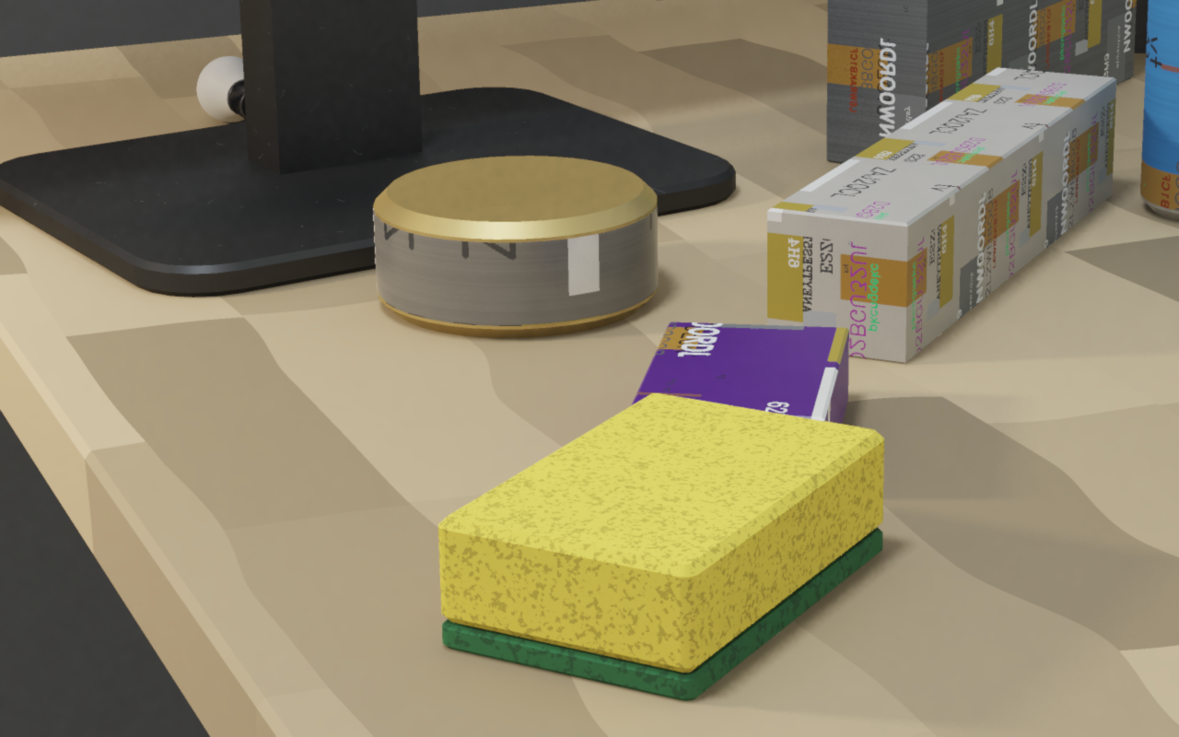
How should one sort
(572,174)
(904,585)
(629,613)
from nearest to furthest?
(629,613) → (904,585) → (572,174)

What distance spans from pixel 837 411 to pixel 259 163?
0.32 meters

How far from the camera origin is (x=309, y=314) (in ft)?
2.89

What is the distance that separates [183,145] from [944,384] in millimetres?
346

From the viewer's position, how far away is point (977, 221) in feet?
2.84

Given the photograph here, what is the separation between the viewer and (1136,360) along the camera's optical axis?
825mm

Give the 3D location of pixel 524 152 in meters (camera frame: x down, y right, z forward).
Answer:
(-0.075, -0.023, 1.022)

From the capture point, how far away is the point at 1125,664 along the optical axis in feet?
2.06

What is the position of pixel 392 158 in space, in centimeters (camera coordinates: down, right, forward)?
(-7.2, -6.8, 101.7)

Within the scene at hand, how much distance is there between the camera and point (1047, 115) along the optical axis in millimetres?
928

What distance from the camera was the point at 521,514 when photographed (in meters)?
0.64

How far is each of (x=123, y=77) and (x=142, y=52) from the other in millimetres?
49

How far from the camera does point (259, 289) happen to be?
2.969ft

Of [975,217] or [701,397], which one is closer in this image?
[701,397]

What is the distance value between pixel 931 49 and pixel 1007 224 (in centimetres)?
13.6

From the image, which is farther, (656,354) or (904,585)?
(656,354)

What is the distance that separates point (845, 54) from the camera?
3.365ft

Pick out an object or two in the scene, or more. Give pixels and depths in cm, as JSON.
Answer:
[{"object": "bulb", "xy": [223, 89], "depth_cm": 109.8}, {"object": "monitor", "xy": [314, 157], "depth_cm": 100.4}]
